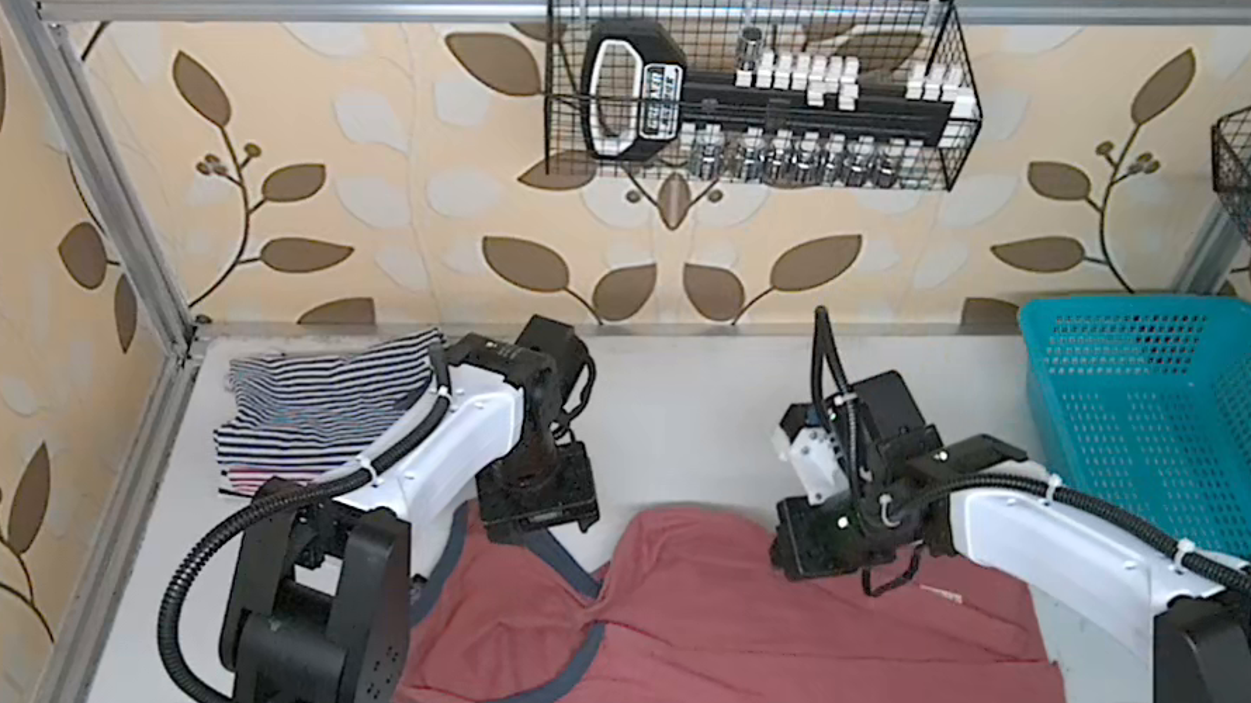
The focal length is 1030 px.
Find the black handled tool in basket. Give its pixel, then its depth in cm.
(637, 90), 84.7 cm
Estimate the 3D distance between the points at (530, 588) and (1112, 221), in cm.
75.7
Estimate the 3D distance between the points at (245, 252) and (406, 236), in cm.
19.5
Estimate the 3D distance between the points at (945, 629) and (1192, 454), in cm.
37.7
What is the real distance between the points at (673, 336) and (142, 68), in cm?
63.4
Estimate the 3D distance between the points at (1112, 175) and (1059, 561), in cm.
66.9
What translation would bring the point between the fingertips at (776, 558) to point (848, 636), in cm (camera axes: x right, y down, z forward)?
7.2, 7.6, 2.9
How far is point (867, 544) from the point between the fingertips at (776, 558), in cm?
15.6
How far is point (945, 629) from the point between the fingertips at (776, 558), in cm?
17.9
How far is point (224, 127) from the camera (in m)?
1.055
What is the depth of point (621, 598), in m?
0.988
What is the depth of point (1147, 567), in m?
0.551
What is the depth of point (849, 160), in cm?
89.5
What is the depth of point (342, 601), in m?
0.571
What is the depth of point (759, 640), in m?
0.969
